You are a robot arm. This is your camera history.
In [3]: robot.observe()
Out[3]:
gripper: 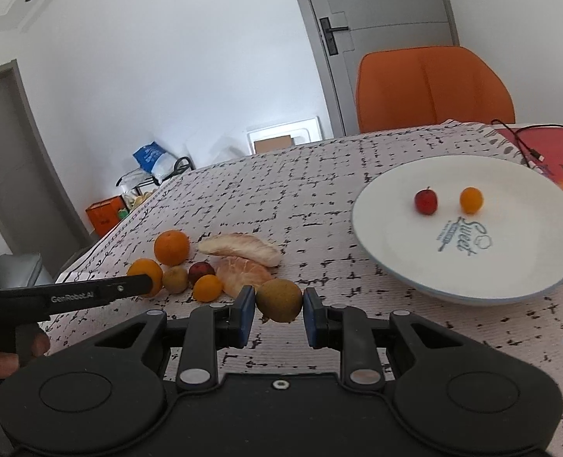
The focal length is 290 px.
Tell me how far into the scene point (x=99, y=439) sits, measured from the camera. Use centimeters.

It's about 3.2 cm away.

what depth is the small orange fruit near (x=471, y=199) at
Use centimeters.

The small orange fruit near (x=471, y=199) sits about 22.7 cm away.

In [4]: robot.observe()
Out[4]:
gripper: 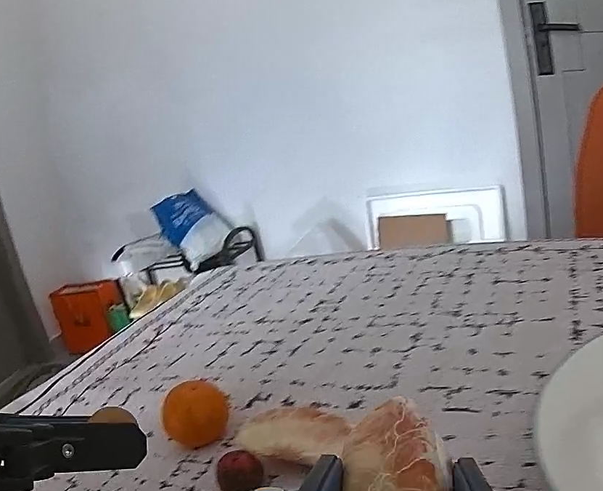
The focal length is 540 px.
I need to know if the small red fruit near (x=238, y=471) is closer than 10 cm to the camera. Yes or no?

No

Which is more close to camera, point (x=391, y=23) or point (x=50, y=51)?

Point (x=391, y=23), I think.

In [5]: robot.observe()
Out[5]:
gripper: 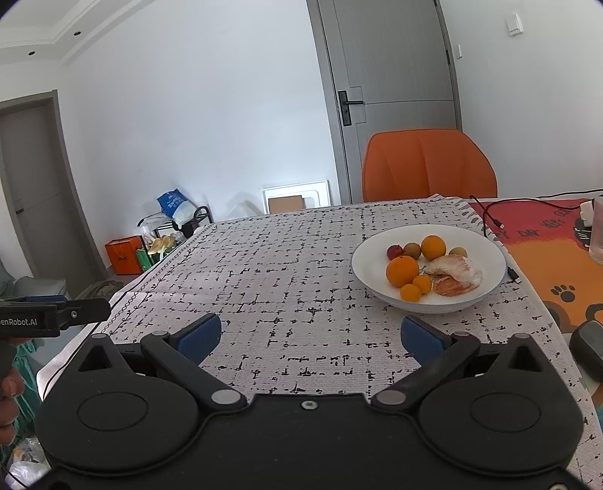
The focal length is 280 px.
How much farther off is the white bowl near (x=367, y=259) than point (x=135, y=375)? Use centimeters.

By about 32.9 cm.

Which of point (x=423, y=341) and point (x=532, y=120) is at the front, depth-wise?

Should be point (x=423, y=341).

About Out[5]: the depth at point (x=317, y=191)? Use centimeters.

Point (x=317, y=191) sits about 189.2 cm away.

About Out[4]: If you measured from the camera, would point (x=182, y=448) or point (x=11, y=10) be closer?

I'd say point (x=182, y=448).

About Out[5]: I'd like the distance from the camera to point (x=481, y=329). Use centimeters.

About 25.1 cm.

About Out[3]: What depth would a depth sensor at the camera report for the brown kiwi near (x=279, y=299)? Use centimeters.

Its depth is about 12.4 cm.

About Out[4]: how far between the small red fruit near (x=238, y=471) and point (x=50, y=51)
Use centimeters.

Somewhere around 258.7 cm.

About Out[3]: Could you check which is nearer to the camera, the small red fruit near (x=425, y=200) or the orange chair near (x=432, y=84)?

the small red fruit

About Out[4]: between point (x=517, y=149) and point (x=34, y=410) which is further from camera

I'd go with point (x=517, y=149).

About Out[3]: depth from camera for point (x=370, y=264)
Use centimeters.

The camera is 23.0 cm from point (x=370, y=264).

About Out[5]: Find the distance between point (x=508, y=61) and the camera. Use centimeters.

About 78.6 cm.

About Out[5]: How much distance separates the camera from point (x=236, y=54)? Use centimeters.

About 154.7 cm from the camera.

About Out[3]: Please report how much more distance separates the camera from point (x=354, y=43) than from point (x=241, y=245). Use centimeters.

108.8 cm farther.

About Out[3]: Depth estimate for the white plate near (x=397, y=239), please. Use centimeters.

The camera is 23.5 cm from the white plate near (x=397, y=239).

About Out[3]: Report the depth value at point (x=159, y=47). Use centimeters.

It's roughly 153.9 cm from the lens.

